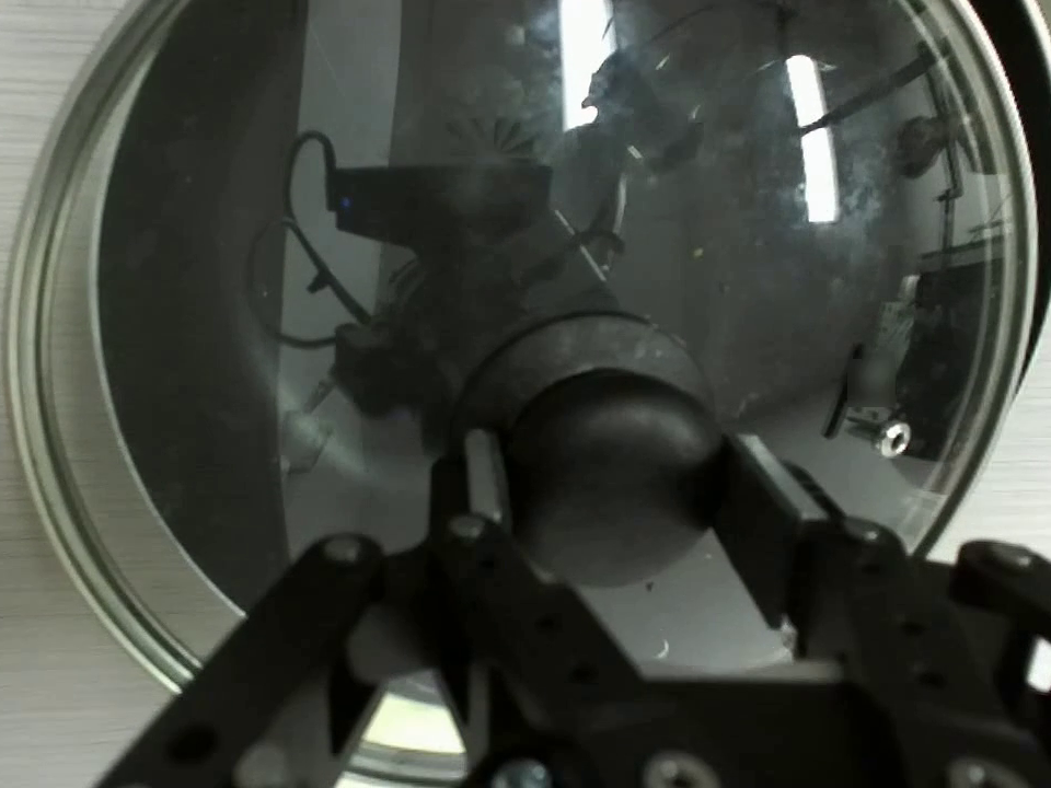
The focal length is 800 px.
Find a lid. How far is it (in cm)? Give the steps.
Pixel: (364, 182)
Edge pixels: (9, 342), (1023, 342)
Size in the image = 1023 − 9 = 1014 px
Physical size ≈ 25.2 cm
Depth = focal length × physical size ÷ size in the image = 800 × 25.2 ÷ 1014 = 19.9 cm
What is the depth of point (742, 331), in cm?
20.5
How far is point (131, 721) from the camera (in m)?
0.371
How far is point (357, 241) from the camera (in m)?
0.187
